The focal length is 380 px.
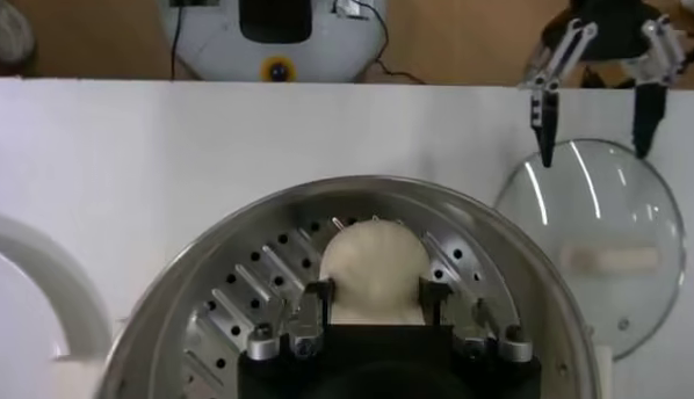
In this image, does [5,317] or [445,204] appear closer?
[445,204]

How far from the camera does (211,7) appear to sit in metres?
0.902

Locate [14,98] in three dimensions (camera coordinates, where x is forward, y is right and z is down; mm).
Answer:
(383, -329, -100)

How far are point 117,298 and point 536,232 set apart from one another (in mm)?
478

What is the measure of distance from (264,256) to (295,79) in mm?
730

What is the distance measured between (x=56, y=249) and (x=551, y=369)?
460mm

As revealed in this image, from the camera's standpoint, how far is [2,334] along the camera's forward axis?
14.65 inches

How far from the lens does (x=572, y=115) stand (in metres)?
0.474

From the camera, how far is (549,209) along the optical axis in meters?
0.464

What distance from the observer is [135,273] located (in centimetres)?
39.7

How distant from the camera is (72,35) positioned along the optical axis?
105.1cm

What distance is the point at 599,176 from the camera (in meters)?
0.475

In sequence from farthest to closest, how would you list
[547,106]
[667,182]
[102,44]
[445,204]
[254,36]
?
[102,44] > [254,36] > [667,182] > [547,106] > [445,204]

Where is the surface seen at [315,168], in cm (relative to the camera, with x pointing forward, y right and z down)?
(42.7, -3.5, -3.4)

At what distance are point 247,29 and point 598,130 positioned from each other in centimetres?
75.9

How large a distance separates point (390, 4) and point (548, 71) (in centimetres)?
100.5

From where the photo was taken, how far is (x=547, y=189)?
464mm

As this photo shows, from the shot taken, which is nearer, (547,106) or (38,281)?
(547,106)

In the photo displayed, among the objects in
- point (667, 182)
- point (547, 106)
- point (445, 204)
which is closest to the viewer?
point (445, 204)

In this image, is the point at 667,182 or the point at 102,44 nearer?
the point at 667,182

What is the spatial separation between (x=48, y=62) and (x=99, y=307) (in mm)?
982

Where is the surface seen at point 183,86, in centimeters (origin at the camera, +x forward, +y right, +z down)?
(40.8, -17.3, -12.0)

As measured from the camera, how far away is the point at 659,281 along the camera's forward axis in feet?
1.590
